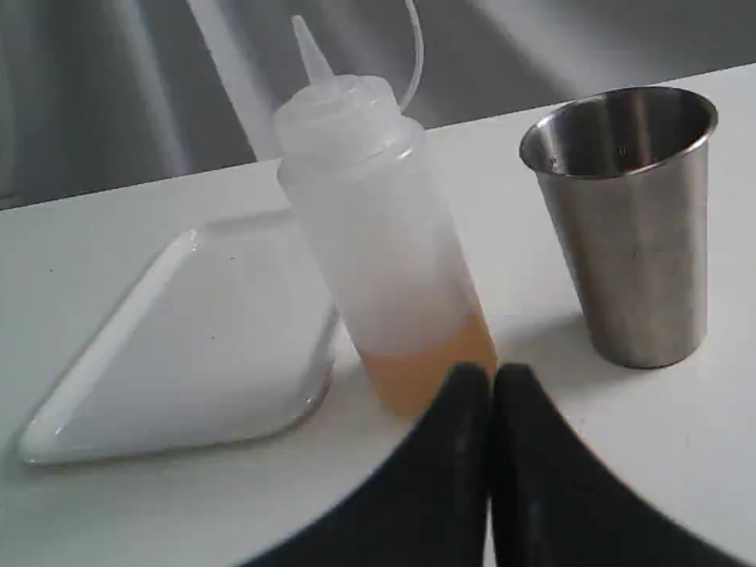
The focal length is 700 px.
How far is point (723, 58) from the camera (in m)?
1.039
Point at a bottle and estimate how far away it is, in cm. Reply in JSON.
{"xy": [381, 228], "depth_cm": 31.7}
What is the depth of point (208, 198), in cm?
69.1
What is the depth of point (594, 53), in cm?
103.7
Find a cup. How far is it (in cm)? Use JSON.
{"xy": [632, 228], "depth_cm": 30.7}
